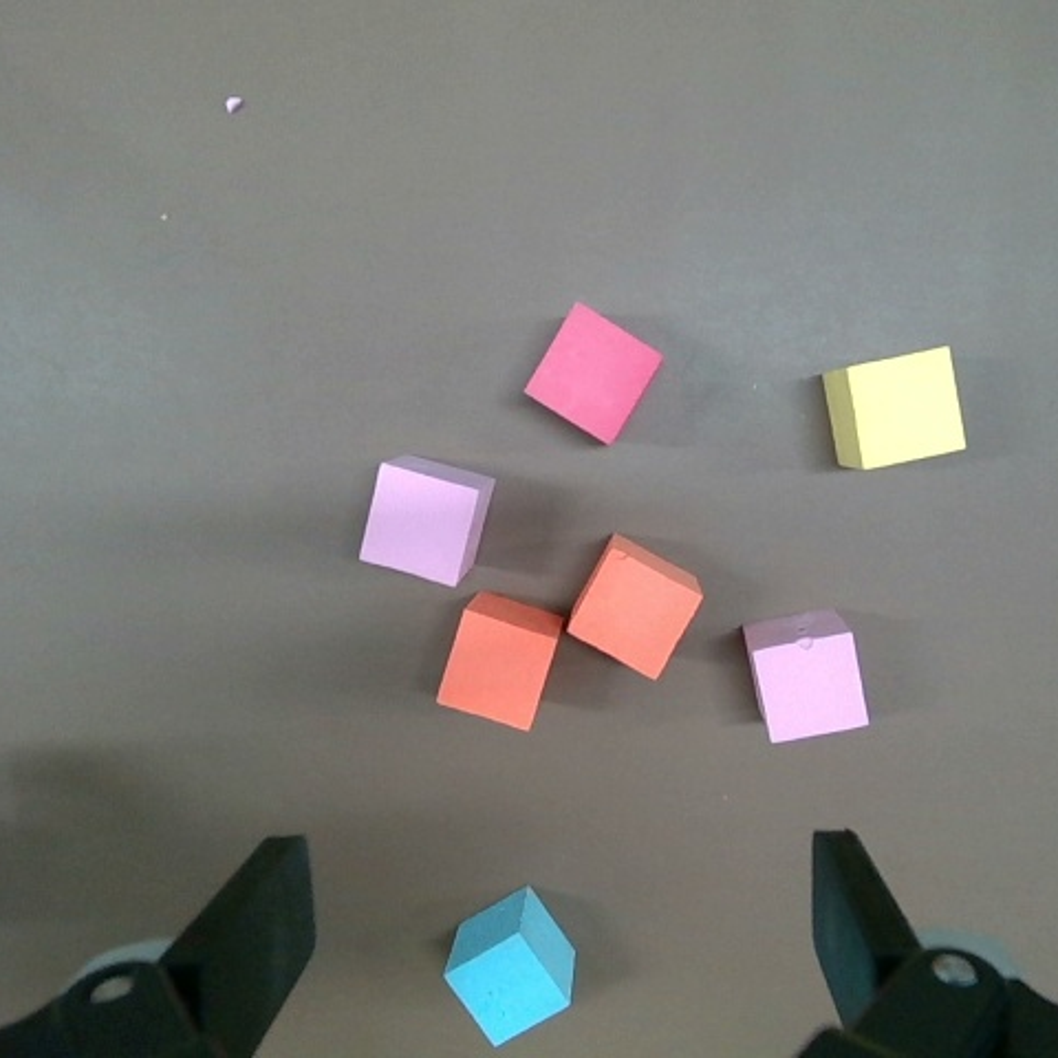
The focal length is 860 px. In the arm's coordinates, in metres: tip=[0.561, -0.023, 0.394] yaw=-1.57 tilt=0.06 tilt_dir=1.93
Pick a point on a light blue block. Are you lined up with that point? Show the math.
Light blue block: at (510, 966)
Where the gripper would land: (627, 555)
Error right in the image ≈ -0.076 m
Error up in the image ≈ -0.265 m
Image right, in the arm's axes = (cos(yaw), sin(yaw)) = (cos(-1.57), sin(-1.57)) = (0.001, -1.000)
Image up, in the arm's axes = (-sin(yaw), cos(yaw)) = (1.000, 0.001)
Move = error right * image right + error up * image up = -0.076 * (0.001, -1.000) + (-0.265) * (1.000, 0.001) = (-0.265, 0.076) m
Goal = tip + move = (0.561, -0.023) + (-0.265, 0.076) = (0.296, 0.053) m
Length of the move = sqrt((-0.265)^2 + 0.076^2) = 0.276 m
Lined up (within 0.02 m)? 0.276 >= 0.02, so no
